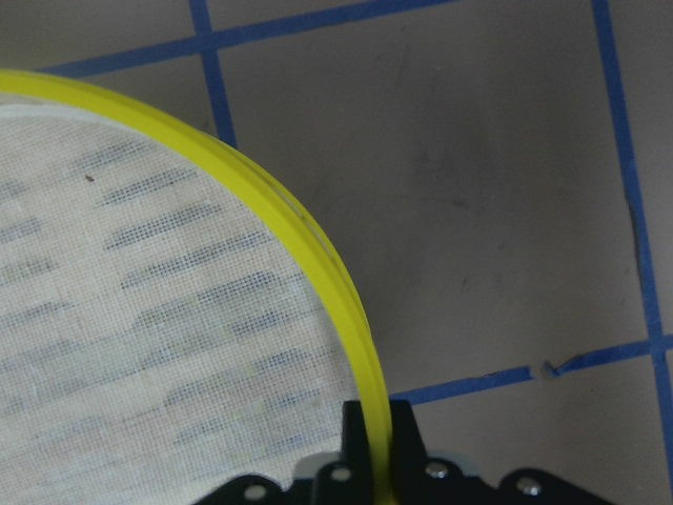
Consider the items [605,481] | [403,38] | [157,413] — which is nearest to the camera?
[157,413]

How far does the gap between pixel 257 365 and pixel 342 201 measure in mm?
149

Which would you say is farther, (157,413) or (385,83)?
(385,83)

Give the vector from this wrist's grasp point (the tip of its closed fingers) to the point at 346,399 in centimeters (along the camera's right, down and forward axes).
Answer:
(-1.0, -1.0, 0.1)

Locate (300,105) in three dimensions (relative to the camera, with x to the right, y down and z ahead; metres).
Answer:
(-0.025, -0.086, 0.291)

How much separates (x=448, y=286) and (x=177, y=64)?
0.211 meters

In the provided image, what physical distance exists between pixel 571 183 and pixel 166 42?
0.846 feet

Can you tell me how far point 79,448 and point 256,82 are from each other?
8.30 inches

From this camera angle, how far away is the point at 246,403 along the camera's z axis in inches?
6.63

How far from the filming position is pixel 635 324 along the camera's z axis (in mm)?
307

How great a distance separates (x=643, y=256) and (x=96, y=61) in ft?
1.158

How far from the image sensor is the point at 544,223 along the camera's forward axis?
30.0 centimetres

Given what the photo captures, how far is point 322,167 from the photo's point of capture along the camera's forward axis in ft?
0.963

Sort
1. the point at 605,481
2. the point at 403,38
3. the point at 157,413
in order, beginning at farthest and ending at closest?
the point at 605,481, the point at 403,38, the point at 157,413

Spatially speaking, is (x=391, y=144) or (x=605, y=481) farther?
(x=605, y=481)

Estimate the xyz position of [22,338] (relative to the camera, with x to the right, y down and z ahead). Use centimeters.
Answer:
(-10.9, 3.0, 16.4)

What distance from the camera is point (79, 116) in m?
0.150

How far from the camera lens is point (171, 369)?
0.552ft

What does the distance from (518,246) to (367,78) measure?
138 millimetres

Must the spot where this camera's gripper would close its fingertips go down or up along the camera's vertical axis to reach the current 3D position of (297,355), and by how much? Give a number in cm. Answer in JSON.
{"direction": "up", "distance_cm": 2.4}

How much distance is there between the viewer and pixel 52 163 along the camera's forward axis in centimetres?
15.7

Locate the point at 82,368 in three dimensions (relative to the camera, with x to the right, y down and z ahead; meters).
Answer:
(-0.090, 0.041, 0.167)

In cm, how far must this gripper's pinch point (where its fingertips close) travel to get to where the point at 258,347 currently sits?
4.8

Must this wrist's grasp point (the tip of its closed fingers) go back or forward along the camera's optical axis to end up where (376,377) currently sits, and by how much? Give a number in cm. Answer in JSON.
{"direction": "back", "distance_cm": 3.0}

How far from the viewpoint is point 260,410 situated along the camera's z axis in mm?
168

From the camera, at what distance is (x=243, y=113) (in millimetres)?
290

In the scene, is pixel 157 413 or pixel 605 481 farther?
pixel 605 481
